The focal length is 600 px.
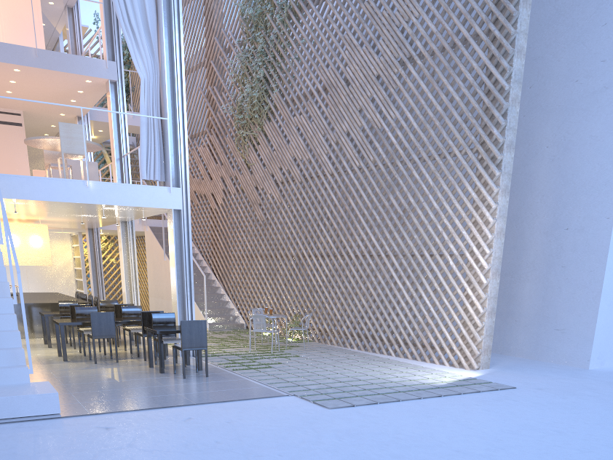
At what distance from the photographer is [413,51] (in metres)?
5.84

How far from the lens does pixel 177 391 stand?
12.5ft

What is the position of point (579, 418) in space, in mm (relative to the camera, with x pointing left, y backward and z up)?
(-1564, -3295, -1012)

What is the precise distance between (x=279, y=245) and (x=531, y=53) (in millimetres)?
3014

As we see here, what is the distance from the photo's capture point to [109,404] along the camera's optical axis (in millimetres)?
3430

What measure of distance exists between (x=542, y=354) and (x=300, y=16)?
4108 mm

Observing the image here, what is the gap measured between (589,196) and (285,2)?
3748 millimetres

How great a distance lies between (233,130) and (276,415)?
217 inches

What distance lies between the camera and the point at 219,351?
5.81 metres

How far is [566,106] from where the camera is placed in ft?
19.0

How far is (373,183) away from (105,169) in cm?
638

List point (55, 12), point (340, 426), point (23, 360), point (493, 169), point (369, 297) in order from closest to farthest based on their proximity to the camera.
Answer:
point (340, 426) → point (23, 360) → point (493, 169) → point (369, 297) → point (55, 12)

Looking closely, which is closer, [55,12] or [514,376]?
[514,376]

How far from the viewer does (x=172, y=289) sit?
18.0 ft

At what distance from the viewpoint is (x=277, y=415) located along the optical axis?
3249 millimetres

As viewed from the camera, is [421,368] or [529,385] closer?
[529,385]

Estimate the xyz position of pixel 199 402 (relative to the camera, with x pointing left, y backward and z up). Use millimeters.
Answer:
(648, -3508, -977)

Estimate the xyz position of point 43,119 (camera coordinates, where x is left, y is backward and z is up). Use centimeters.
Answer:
(344, -898, 132)

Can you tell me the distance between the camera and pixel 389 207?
5.92 metres

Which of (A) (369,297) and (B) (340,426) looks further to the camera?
(A) (369,297)

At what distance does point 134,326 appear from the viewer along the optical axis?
5772 millimetres

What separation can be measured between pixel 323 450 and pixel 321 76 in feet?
15.9

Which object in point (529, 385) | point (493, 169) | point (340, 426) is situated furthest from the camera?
point (493, 169)
